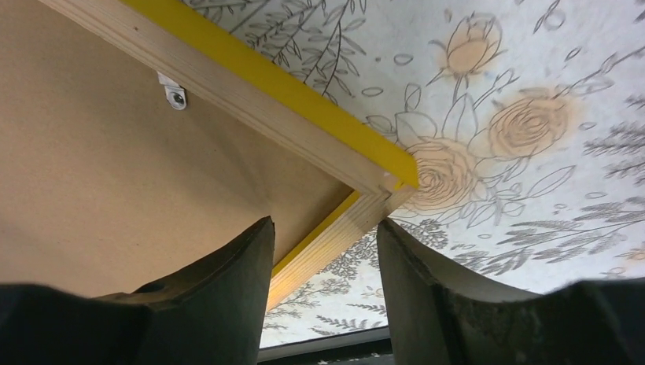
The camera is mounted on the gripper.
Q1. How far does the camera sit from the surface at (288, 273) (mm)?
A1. About 174 millimetres

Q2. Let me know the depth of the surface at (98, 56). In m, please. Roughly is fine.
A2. About 0.12 metres

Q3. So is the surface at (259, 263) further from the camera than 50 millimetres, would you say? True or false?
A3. True

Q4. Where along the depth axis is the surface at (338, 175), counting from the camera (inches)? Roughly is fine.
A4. About 5 inches

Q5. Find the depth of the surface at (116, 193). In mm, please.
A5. About 166 millimetres

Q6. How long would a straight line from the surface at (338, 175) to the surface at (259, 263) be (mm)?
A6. About 41 millimetres

